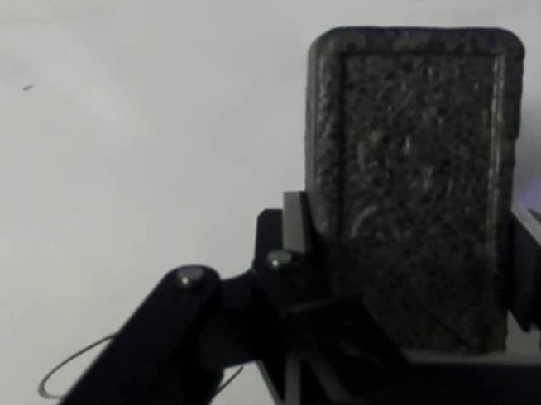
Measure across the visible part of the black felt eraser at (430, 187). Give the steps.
Actual span ≈ 5.0 cm
Opposite edges: (306, 181), (511, 192)
Span in pixels = √((511 - 306)² + (192 - 181)²) = 205 px
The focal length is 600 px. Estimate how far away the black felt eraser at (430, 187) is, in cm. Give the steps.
Distance = focal length × actual span / span in pixels = 600 × 5.0 / 205 = 14.6 cm
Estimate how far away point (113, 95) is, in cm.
23.7
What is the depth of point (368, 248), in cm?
14.5
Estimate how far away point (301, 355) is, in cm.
9.9
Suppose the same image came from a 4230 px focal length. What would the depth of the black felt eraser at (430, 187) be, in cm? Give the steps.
Distance = focal length × actual span / span in pixels = 4230 × 5.0 / 205 = 103.2 cm
